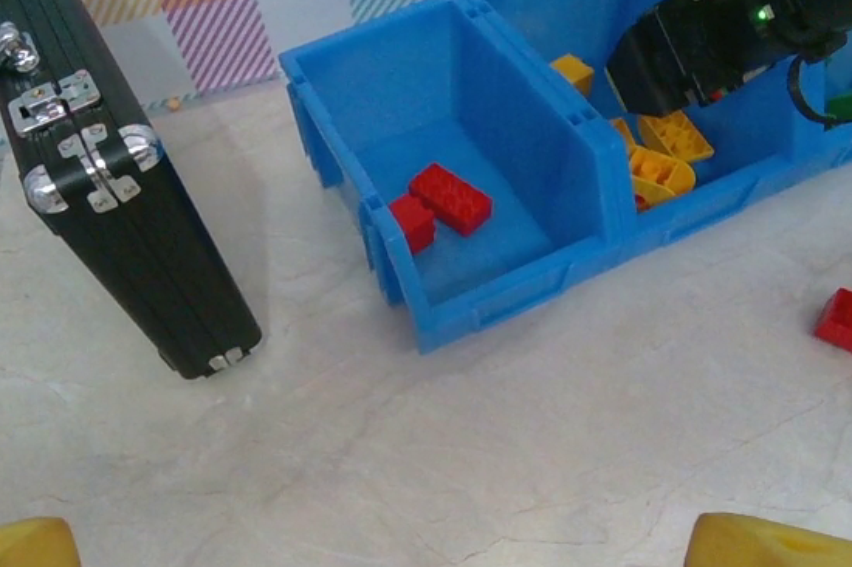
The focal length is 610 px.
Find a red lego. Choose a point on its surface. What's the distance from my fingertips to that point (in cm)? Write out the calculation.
Where the fingertips would meet: pixel (380, 549), depth ≈ 9.3 cm
Red lego: pixel (462, 208), depth ≈ 47.7 cm
Forward = object depth − fingertip depth = 47.7 − 9.3 = 38.4 cm
Right of the fingertips ≈ 6.7 cm
Down from the fingertips ≈ -12.2 cm
Total distance = √(forward² + right² + down²) = √(38.4² + 6.7² + (-12.2)²) = 40.8 cm
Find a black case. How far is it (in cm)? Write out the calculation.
Pixel: (99, 178)
Edges: (26, 191), (149, 125)
Span in pixels = √((149 − 26)² + (191 − 125)²) = 140 px
True span ≈ 6.1 cm
Depth = focal length × true span / span in pixels = 610 × 6.1 / 140 = 26.6 cm
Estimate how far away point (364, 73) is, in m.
0.485
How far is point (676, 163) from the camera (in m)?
0.443
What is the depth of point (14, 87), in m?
0.302
